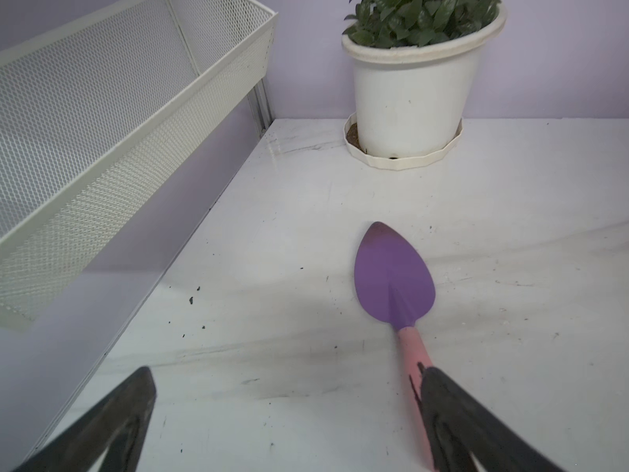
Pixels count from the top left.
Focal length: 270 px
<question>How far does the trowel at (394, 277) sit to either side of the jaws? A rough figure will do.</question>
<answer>right by 4 in</answer>
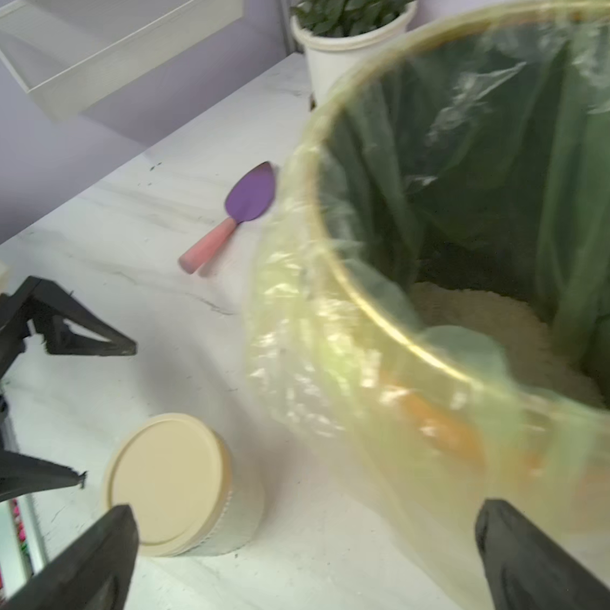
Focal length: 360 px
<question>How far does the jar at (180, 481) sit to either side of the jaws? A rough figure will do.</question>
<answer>left by 3 in</answer>
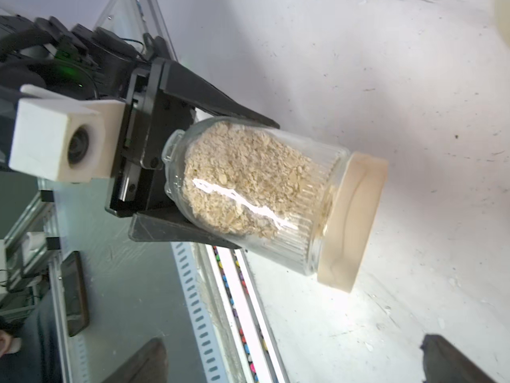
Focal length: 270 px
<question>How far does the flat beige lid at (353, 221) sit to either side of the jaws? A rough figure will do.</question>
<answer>right by 1 in</answer>
